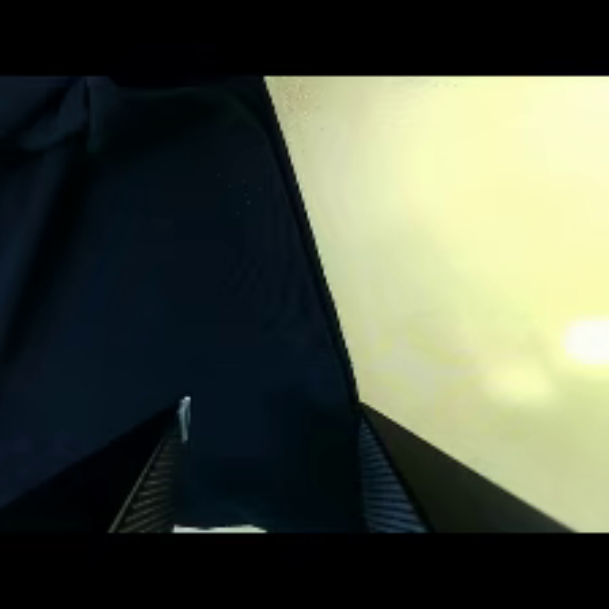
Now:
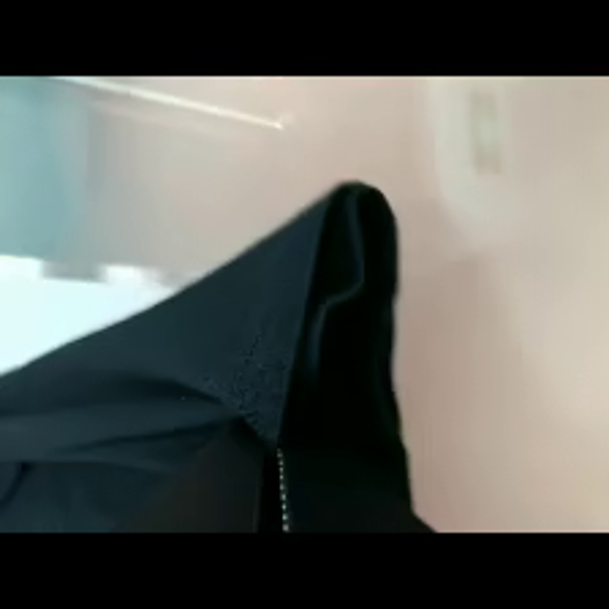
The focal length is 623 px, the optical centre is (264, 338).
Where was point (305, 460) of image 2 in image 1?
on the gripper
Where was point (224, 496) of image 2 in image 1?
on the gripper
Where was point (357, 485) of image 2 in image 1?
on the gripper
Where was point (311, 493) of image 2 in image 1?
on the gripper
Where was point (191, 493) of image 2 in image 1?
on the gripper
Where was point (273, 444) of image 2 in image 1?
on the gripper
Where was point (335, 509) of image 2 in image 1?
on the gripper
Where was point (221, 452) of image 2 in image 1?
on the gripper
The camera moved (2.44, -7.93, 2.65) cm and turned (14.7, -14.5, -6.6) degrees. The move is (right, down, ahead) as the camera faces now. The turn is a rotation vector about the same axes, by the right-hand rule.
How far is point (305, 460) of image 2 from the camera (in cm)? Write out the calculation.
Match in image 1: it moves with the camera, so can't triangulate
Estimated depth: about 12.7 cm
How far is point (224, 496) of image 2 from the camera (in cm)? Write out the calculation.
Match in image 1: it moves with the camera, so can't triangulate
Estimated depth: about 11.0 cm
